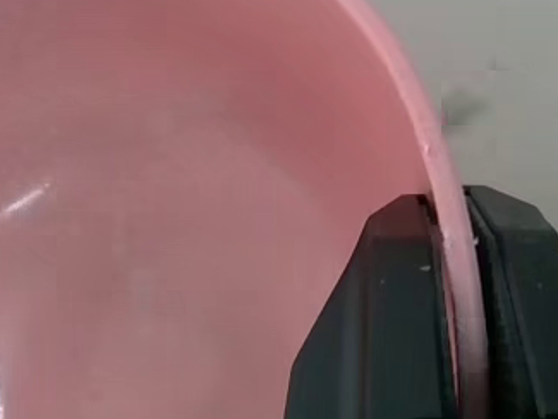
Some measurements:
camera proximity the surface at <490, 225> vs the surface at <90, 333>: the surface at <490, 225>
depth reading for the surface at <498, 395>: 6.5 centimetres
the surface at <557, 251> range from camera: 6.9 centimetres
distance from the surface at <194, 201> to the surface at <272, 255>: 2.1 centimetres
viewer distance to the surface at <194, 201>: 13.7 centimetres
distance camera to the surface at <112, 394>: 14.2 centimetres
point-to-point distance the surface at <498, 395>–the surface at <557, 251>: 1.6 centimetres
